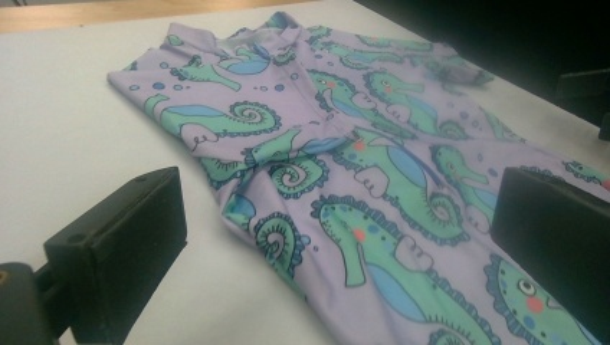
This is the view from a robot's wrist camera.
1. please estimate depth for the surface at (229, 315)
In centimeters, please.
14.0 centimeters
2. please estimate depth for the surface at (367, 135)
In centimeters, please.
23.5 centimeters
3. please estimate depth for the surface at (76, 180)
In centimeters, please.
17.0 centimeters
